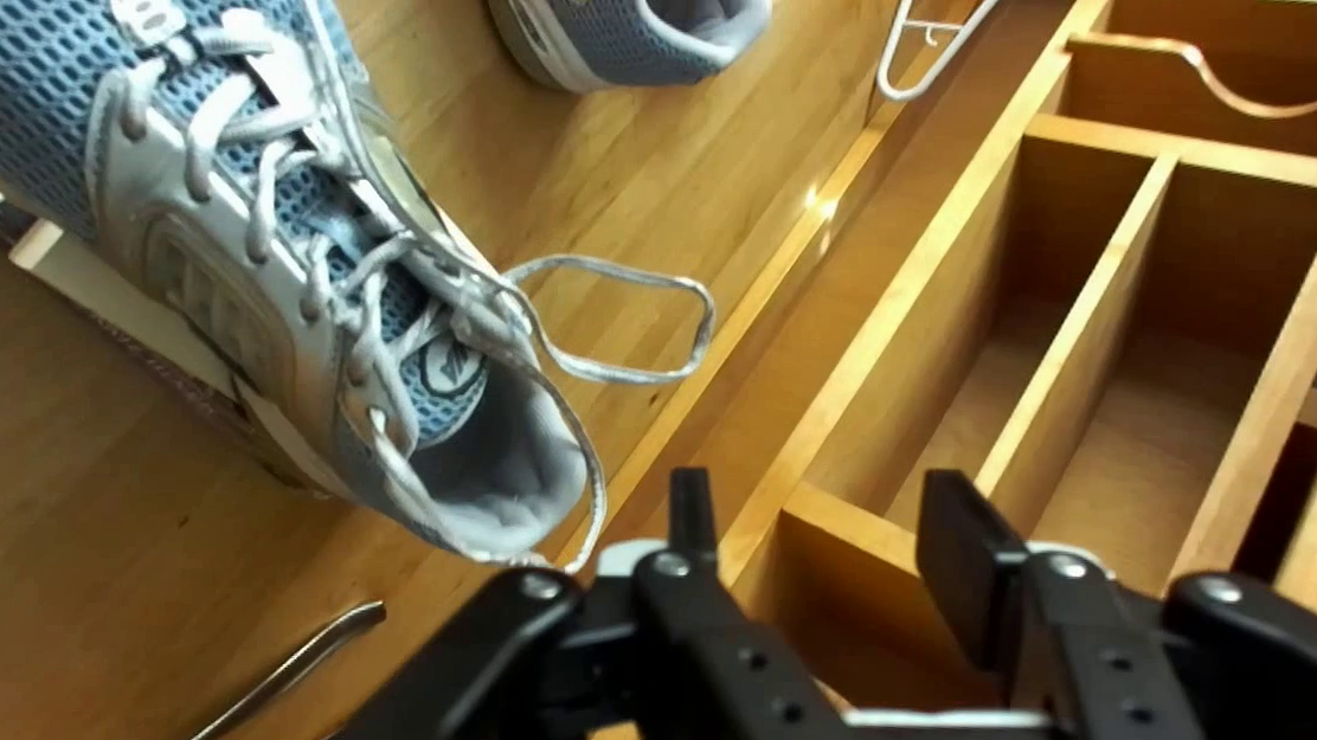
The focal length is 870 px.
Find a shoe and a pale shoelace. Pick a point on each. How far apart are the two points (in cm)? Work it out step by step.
Shoe: at (605, 43), depth ≈ 35.2 cm
Pale shoelace: at (489, 311), depth ≈ 24.3 cm
Difference in the image plane ≈ 12.7 cm
Depth difference = 35.2 − 24.3 = 10.9 cm
Straight-line distance = √(difference in the image plane² + depth difference²) = √(12.7² + 10.9²) = 16.7 cm
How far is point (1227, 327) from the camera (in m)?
0.524
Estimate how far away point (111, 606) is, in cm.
34.6
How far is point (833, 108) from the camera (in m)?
0.640
